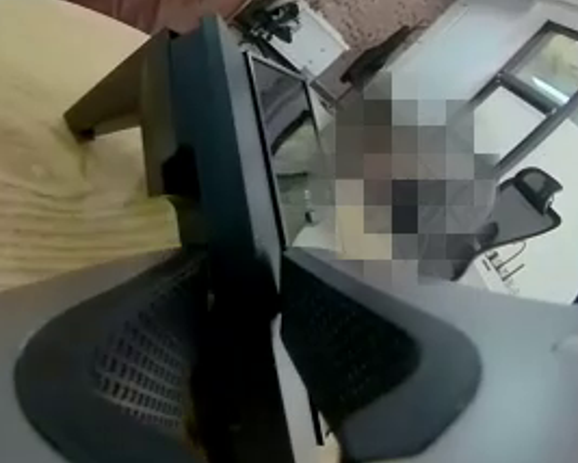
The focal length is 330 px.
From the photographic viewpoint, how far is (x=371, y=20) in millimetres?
3554

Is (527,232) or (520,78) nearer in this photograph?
(527,232)

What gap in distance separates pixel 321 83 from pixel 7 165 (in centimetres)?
431.1

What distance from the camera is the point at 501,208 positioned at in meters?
1.715

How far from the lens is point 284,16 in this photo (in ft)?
9.064

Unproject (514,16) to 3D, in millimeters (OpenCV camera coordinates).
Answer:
(2643, -2084, 2786)

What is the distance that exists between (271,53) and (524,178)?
9.344ft

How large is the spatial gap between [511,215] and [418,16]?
3.370 metres

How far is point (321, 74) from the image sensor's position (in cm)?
385.7

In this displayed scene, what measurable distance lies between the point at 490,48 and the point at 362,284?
162.06 inches

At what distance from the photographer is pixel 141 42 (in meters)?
0.252

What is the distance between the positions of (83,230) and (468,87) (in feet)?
12.855

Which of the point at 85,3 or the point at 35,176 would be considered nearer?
the point at 35,176

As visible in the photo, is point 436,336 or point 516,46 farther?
point 516,46

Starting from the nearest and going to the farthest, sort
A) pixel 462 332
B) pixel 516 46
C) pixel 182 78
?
1. pixel 462 332
2. pixel 182 78
3. pixel 516 46

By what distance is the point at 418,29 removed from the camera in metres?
3.663

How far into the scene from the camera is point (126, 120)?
0.132 meters

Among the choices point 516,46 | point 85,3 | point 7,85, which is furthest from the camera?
point 516,46

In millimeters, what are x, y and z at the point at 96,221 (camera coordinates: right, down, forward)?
(-92, 1, 147)

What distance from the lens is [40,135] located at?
0.135m

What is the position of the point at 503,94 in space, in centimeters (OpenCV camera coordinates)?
(230.1, -122.6, 298.3)

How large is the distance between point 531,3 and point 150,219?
4.335 meters

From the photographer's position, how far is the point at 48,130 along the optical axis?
0.460 ft
